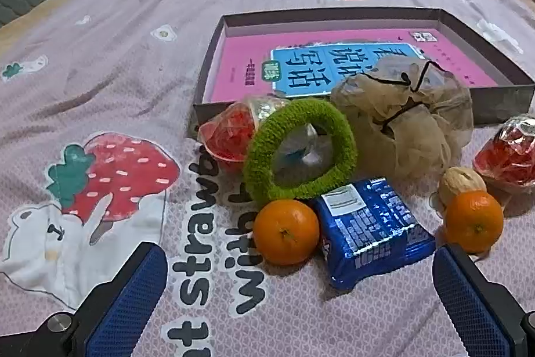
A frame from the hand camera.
- what is distance of the orange near <286, 232> to the camera
Answer in a sentence.
- The orange near <286, 232> has a depth from the camera of 7.4 in.
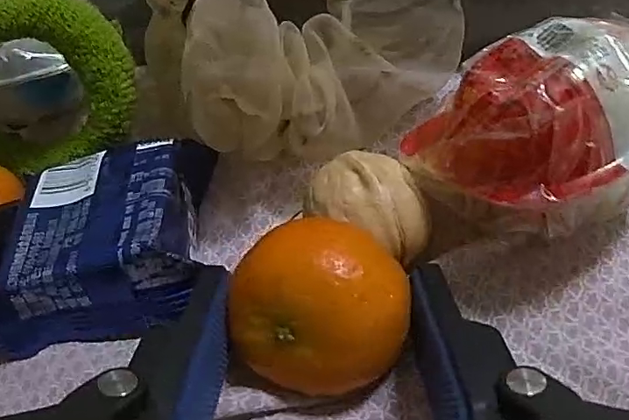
- what is distance of the orange near <317, 301> to the camera
Answer in a sentence.
- The orange near <317, 301> has a depth from the camera of 3.9 in.
